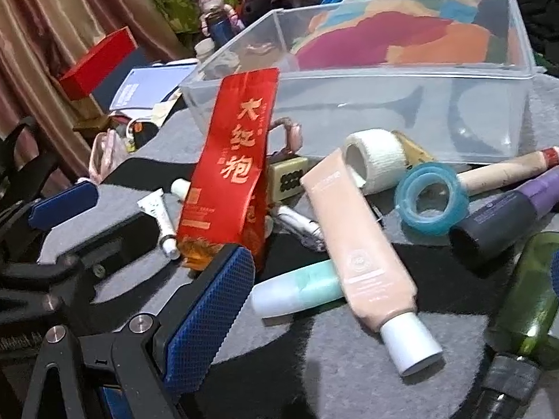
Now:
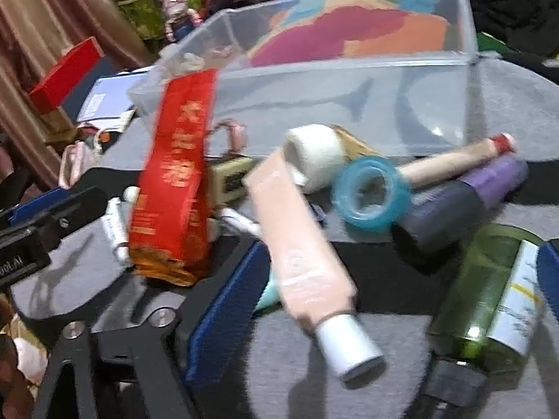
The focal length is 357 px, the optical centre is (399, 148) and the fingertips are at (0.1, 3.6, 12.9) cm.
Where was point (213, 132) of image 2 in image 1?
[270, 131]
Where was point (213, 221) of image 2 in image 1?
[269, 218]
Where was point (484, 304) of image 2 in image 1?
[542, 304]
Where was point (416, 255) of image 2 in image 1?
[474, 259]
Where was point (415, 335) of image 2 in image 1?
[471, 333]
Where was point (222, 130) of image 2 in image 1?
[278, 129]
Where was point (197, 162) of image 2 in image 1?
[255, 159]
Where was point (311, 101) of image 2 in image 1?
[362, 105]
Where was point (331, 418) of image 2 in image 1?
[389, 412]
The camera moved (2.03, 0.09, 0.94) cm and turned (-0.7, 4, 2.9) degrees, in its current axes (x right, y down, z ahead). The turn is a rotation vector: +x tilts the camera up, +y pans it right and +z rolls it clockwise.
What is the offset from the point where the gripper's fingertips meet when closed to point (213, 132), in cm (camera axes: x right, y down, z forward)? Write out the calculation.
Same point in image 1: (270, 131)
Lens distortion: too large to triangulate
Depth by eye: about 24.0 cm
Right of the camera: about -13.8 cm
Down from the camera: about -1.2 cm
From the fingertips = (right, down, depth) - fingertips = (-13.8, -1.2, 24.0) - (0.1, 3.6, 12.9) = (-13.9, -4.8, 11.1) cm
Would closing now pinch that exact spot? no
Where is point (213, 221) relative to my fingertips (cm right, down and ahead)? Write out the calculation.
Same point in image 1: (269, 218)
Lens distortion: too large to triangulate
Depth by eye: about 19.3 cm
Right of the camera: about -11.3 cm
Down from the camera: about 4.4 cm
From the fingertips = (right, down, depth) - fingertips = (-11.3, 4.4, 19.3) - (0.1, 3.6, 12.9) = (-11.4, 0.8, 6.4) cm
Would closing now pinch that exact spot? no
